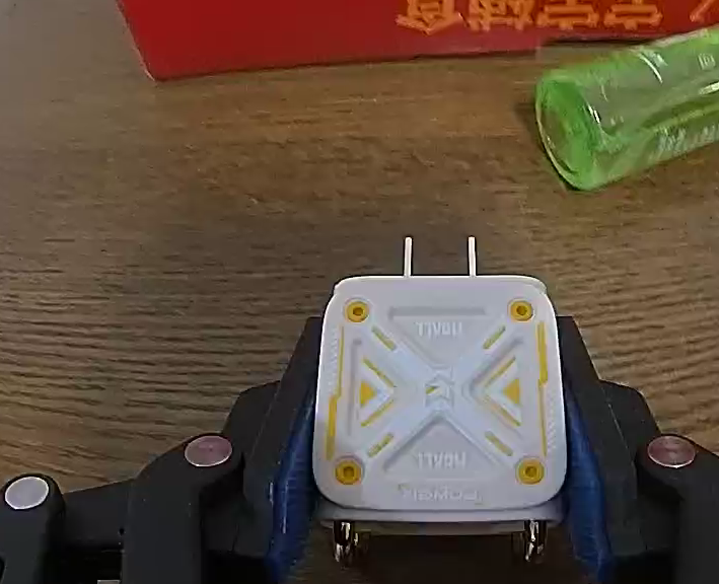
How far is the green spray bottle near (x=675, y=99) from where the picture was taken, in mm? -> 135 mm
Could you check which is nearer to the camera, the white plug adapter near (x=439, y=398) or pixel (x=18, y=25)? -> the white plug adapter near (x=439, y=398)
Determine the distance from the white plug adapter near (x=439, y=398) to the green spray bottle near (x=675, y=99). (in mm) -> 100 mm
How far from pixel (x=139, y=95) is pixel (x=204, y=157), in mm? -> 42 mm
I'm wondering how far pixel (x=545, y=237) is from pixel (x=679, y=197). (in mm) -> 42 mm
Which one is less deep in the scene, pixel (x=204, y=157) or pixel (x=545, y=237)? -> pixel (x=545, y=237)
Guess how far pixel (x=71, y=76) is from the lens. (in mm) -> 205 mm
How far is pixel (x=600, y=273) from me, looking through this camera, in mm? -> 145 mm
